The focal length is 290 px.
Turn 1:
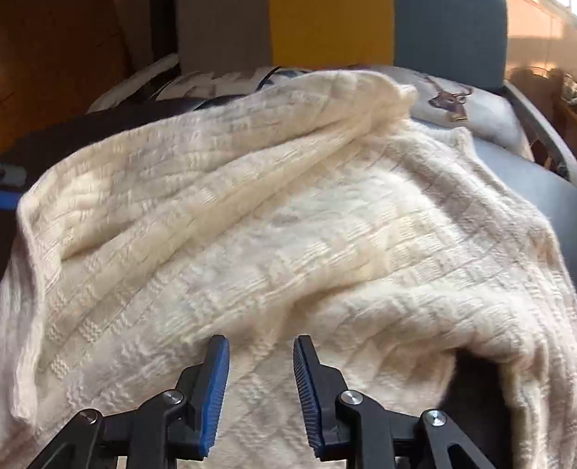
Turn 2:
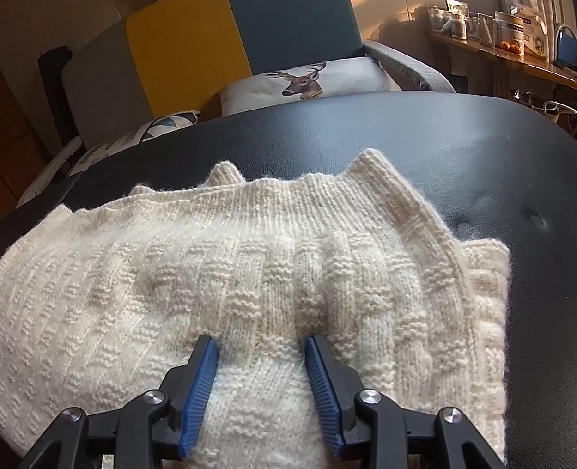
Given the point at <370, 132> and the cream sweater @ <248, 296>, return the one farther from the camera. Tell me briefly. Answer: The point at <370, 132> is more distant.
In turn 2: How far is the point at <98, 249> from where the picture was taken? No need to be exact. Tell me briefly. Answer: Roughly 0.17 meters from the viewpoint.
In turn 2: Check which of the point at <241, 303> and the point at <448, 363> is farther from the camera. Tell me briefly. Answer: The point at <241, 303> is deeper.
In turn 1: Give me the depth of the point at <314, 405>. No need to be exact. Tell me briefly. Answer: It's roughly 0.08 meters from the lens.
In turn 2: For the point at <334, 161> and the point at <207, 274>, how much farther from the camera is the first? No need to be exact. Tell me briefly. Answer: Around 0.13 meters deeper.
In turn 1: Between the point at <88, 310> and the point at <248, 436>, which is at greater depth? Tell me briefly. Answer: Farther: the point at <88, 310>
